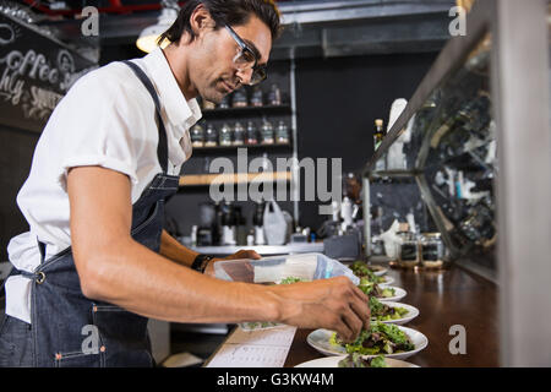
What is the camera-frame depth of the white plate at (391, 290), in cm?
149.2
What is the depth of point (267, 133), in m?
4.703
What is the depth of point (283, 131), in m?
4.668
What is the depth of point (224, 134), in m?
4.746
